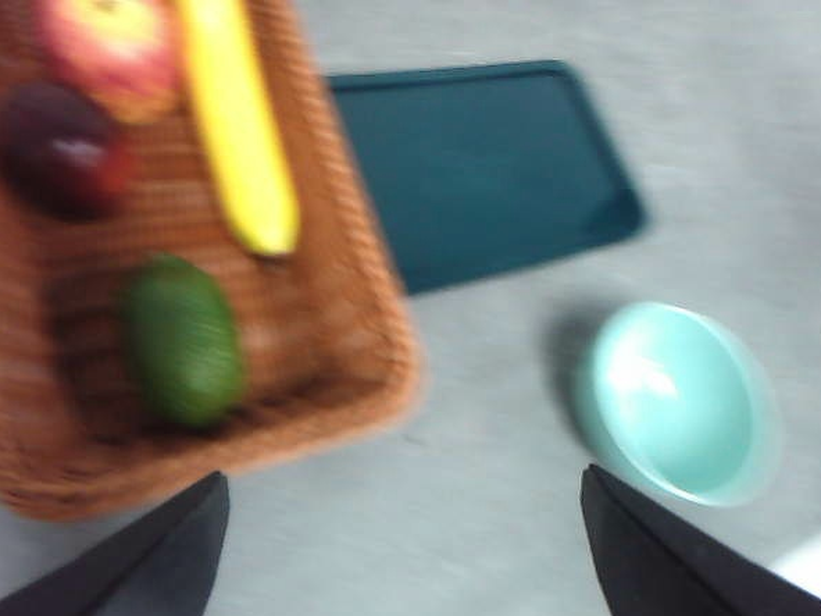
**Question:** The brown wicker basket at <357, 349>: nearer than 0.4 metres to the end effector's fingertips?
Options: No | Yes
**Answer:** Yes

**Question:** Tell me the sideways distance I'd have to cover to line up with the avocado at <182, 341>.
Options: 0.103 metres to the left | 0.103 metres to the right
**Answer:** 0.103 metres to the left

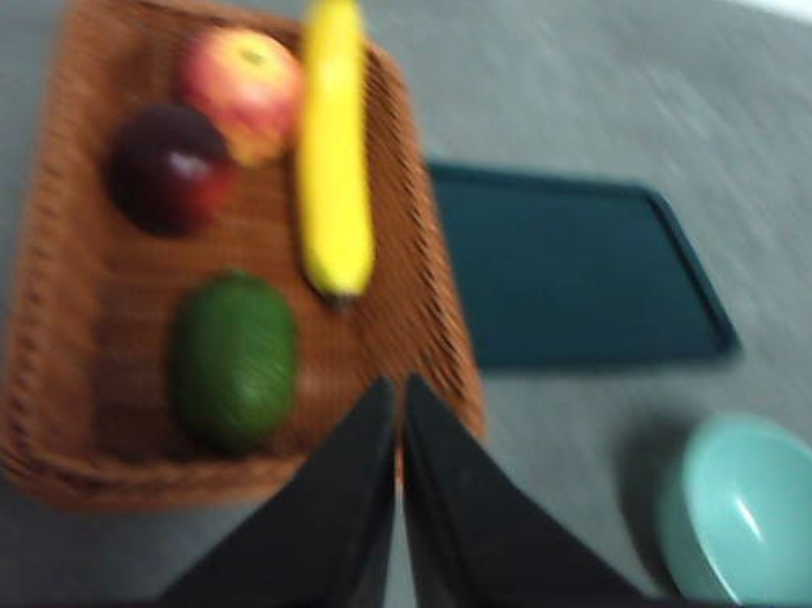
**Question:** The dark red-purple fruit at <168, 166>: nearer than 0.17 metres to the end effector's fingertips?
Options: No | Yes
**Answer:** No

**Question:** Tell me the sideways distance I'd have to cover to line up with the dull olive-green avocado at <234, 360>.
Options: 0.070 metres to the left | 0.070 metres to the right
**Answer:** 0.070 metres to the left

